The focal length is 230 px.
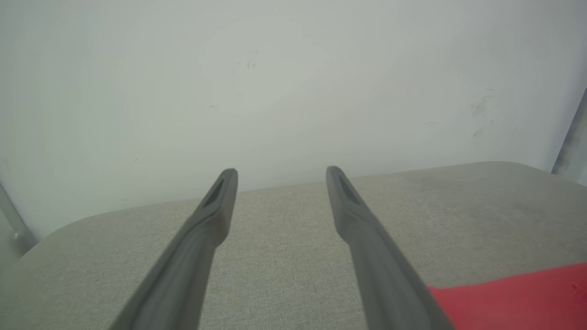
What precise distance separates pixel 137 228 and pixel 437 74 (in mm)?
836

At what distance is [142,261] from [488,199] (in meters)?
0.574

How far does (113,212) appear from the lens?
0.441 metres

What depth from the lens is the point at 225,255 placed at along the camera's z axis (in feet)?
0.987

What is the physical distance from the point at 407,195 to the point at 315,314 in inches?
11.55

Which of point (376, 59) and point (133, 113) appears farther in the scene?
point (376, 59)

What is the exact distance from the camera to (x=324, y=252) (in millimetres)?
298

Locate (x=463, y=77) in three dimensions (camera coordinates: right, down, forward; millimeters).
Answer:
(527, -243, 682)

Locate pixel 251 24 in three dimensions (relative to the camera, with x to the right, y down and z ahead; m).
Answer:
(-0.100, -0.308, 0.518)

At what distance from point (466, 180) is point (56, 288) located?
718 mm

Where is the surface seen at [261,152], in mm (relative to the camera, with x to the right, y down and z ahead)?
(-93, -10, 631)

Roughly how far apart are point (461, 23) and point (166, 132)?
2.830 ft

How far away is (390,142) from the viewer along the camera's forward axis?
27.88 inches

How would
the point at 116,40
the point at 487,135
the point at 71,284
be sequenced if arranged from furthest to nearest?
1. the point at 487,135
2. the point at 116,40
3. the point at 71,284

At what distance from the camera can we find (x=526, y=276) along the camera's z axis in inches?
9.65

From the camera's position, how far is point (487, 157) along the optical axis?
0.819 meters

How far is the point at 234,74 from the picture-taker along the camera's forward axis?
0.548m

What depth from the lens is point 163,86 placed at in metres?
0.525

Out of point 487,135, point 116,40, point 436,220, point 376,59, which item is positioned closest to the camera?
point 436,220

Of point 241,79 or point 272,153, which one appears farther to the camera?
point 272,153

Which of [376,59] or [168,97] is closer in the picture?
[168,97]

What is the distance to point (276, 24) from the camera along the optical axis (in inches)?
20.86

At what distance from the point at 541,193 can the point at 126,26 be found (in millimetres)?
922
